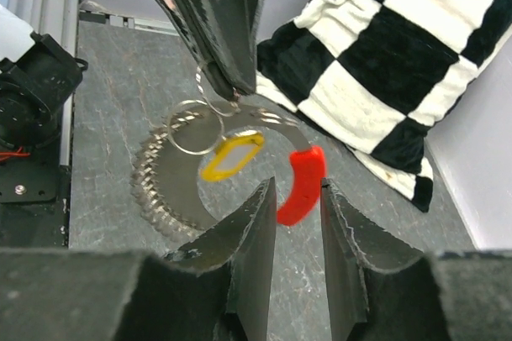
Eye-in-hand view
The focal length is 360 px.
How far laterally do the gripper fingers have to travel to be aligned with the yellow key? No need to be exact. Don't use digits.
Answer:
three centimetres to the left
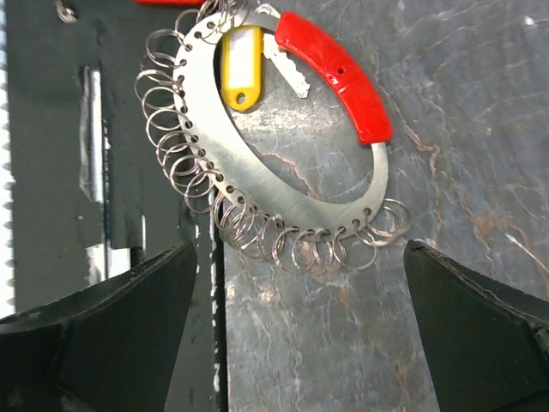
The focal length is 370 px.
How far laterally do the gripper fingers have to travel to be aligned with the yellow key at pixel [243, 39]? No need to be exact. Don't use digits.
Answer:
three centimetres to the left
